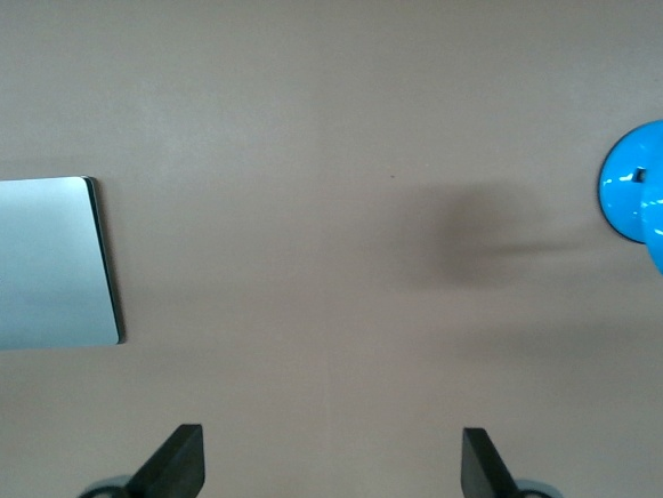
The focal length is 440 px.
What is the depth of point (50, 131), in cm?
51.9
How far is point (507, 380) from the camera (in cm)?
56.5
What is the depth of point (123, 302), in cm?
55.9
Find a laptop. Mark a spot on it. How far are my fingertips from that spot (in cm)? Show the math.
Where the fingertips would meet: pixel (336, 436), depth: about 16.4 cm
Laptop: pixel (55, 282), depth: about 54.8 cm
Ahead = object depth - fingertip depth = 54.8 - 16.4 = 38.4 cm
Right of the fingertips: about -37.8 cm
Down from the fingertips: about -5.1 cm
Total distance = sqrt(ahead^2 + right^2 + down^2) = sqrt(38.4^2 + (-37.8)^2 + (-5.1)^2) = 54.1 cm
